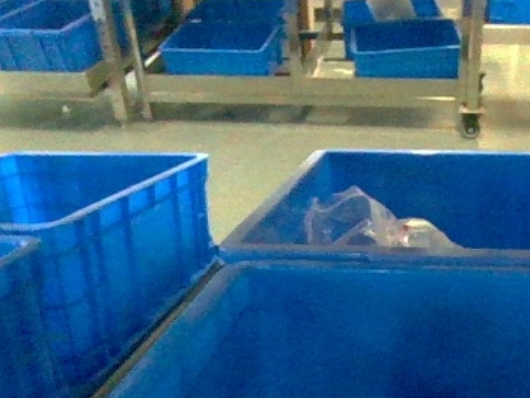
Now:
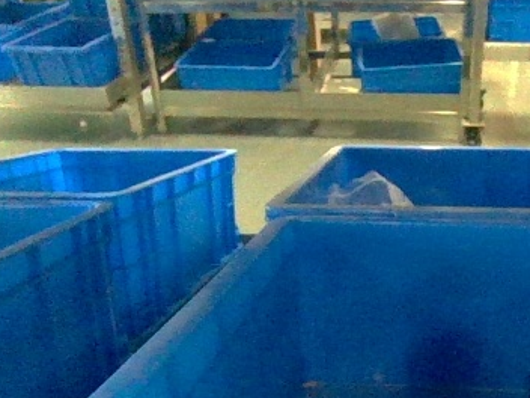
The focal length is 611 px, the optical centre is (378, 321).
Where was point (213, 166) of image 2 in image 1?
[179, 176]
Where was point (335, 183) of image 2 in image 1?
[313, 196]
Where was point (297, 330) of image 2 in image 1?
[257, 393]
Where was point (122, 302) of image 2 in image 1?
[65, 346]
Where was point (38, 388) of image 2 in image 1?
out of view
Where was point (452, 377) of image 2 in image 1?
out of view
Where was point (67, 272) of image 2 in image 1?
out of view
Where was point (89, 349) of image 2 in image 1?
out of view
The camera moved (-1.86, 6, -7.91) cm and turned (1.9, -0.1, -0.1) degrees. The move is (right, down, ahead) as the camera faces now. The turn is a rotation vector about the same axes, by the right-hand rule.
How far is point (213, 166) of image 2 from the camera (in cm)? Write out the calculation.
Same point in image 1: (179, 176)
Lens distortion: small
Corrected for the turn = (179, 176) rotated by (-1.9, 0.1, 0.1) degrees = (182, 197)
Disparity in x = 182 - 213 = -31 px
Pixels from centre = 182 - 378 = -196 px
Depth = (focal length · move right - pixels from centre · move ahead) / disparity = (611 · (-1.86) - (-196) · (-7.91)) / (-31) = (-1136.46 - 1550.36) / (-31) = -2686.82 / (-31) = 86.7 cm
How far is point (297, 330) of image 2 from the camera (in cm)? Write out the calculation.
Same point in image 1: (257, 393)
Lens distortion: small
Corrected for the turn = (257, 393) rotated by (-1.9, 0.1, 0.1) degrees = (257, 413)
Disparity in y = 413 - 330 = 83 px
Pixels from centre = 413 - 321 = 92 px
Depth = (focal length · move down - pixels from centre · move ahead) / disparity = (611 · 6 - 92 · (-7.91)) / 83 = (3666 - (-727.72)) / 83 = 4393.72 / 83 = 52.9 cm
